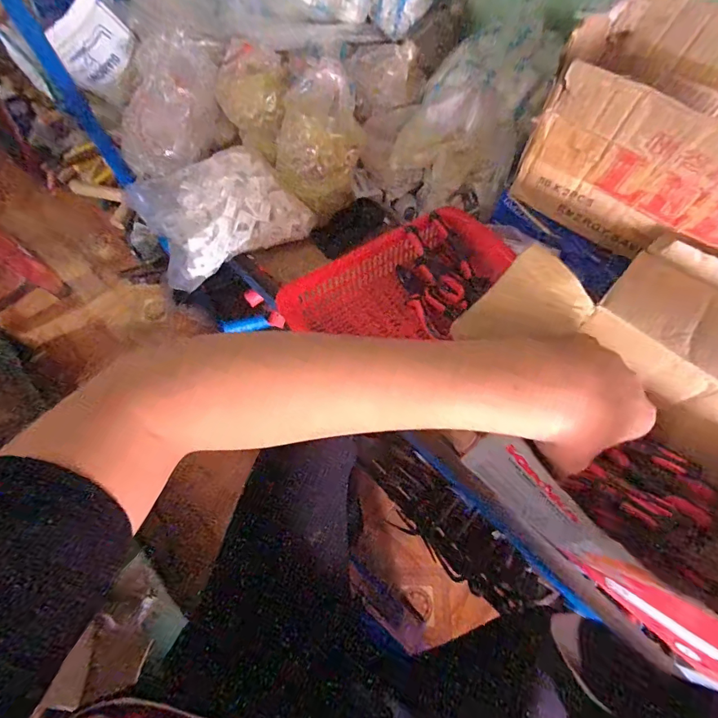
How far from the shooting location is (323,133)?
1.728 ft

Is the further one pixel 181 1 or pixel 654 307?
pixel 181 1

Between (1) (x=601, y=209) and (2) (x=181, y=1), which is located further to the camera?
(2) (x=181, y=1)

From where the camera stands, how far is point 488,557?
34.88 inches

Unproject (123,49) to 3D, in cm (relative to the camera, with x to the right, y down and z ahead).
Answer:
(-35.5, -46.6, 60.9)

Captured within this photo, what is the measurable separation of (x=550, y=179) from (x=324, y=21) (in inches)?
15.22

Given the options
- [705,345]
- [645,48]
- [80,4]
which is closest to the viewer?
[705,345]

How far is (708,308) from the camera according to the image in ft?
1.151

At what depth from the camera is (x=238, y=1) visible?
0.512 m

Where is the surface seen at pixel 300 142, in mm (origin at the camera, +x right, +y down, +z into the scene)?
(-78, -287, 541)

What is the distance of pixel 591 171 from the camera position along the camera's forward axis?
1.336ft

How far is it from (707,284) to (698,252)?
3.4 centimetres

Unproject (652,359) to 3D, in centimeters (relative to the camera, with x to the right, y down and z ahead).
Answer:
(23.6, 0.1, 33.4)

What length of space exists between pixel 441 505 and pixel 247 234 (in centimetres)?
71.2

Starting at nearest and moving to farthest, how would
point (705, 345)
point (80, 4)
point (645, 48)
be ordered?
1. point (705, 345)
2. point (645, 48)
3. point (80, 4)

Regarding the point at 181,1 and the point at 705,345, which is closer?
the point at 705,345

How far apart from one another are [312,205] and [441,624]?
3.255ft

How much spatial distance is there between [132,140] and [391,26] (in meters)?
0.407

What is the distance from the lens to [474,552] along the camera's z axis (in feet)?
2.945

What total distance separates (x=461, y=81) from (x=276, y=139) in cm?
26.3

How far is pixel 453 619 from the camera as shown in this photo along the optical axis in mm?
1003

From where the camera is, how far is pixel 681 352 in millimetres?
321

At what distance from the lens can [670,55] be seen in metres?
0.403
